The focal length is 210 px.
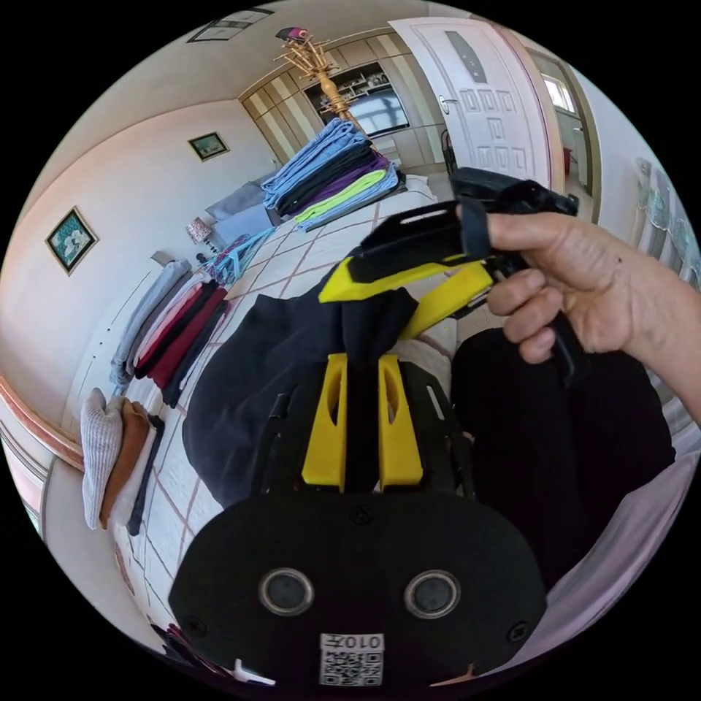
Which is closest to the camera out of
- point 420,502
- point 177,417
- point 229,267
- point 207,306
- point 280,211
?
point 420,502

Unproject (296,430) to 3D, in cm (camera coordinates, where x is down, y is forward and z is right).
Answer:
(2.9, 7.7, -2.3)

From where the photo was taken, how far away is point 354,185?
574 mm

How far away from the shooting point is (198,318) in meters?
0.52

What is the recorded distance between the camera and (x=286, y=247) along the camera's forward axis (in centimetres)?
72.6

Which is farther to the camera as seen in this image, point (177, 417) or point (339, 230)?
point (339, 230)

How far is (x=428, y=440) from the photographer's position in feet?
0.24

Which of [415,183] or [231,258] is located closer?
[415,183]

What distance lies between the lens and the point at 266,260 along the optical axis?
0.75 m

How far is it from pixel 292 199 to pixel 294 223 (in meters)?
0.34

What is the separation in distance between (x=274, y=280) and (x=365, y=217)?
356 millimetres

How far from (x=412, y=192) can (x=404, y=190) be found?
36 millimetres

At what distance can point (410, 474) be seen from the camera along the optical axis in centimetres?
6.2

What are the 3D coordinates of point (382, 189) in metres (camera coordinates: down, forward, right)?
(-0.598, 0.575, 0.105)

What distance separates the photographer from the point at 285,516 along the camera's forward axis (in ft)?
0.15

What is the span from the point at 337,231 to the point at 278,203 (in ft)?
1.02

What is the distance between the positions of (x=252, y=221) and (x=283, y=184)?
5.655 feet

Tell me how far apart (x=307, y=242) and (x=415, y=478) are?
0.77 meters

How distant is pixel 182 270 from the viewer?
42.8 centimetres

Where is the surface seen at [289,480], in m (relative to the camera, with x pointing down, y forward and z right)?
(0.041, 0.060, -0.022)

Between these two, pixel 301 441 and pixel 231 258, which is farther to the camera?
pixel 231 258

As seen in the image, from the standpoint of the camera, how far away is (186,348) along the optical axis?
497 millimetres

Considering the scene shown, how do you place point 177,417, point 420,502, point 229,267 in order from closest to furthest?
point 420,502 → point 177,417 → point 229,267
